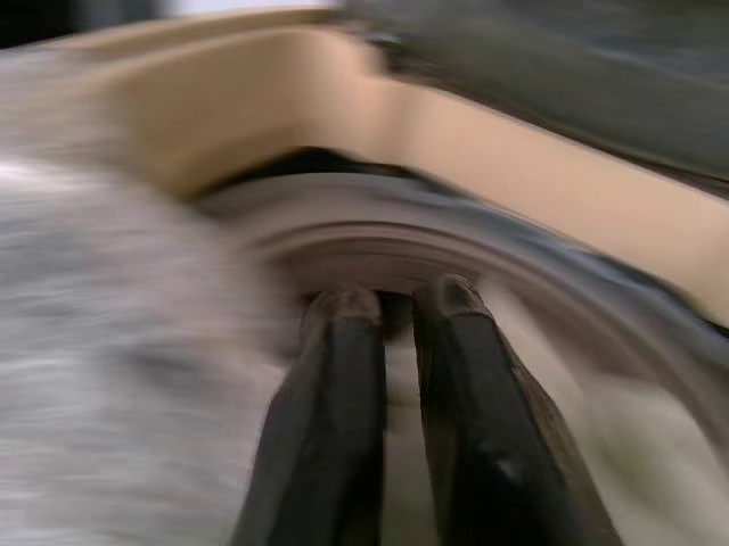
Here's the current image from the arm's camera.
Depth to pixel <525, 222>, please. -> Approximately 43.1 cm
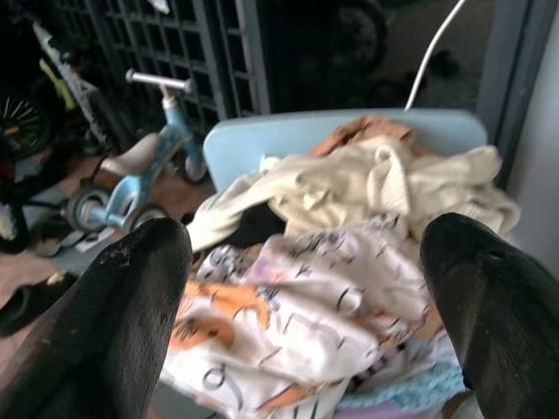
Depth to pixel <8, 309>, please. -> Approximately 104.5 cm
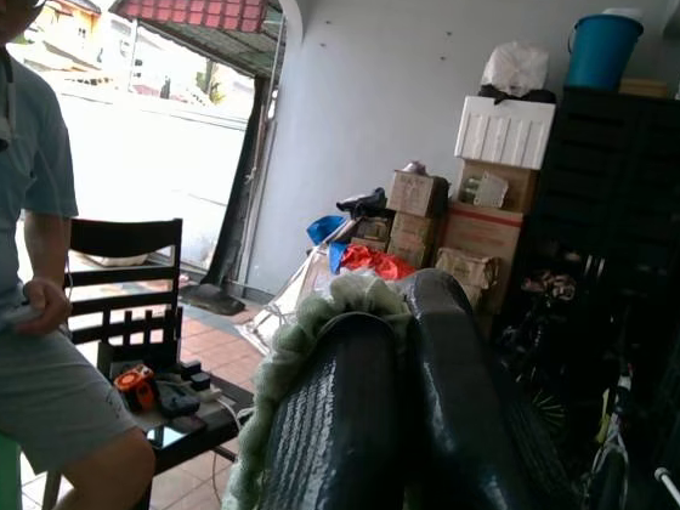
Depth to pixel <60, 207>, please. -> Approximately 102.0 cm
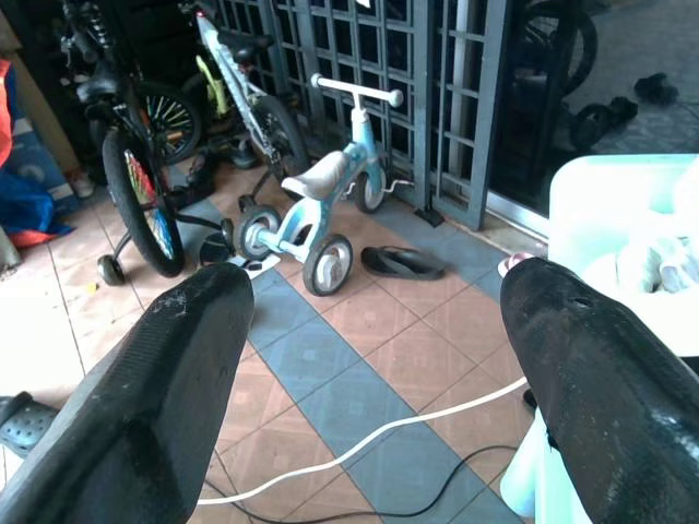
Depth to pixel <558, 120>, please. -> Approximately 105.6 cm
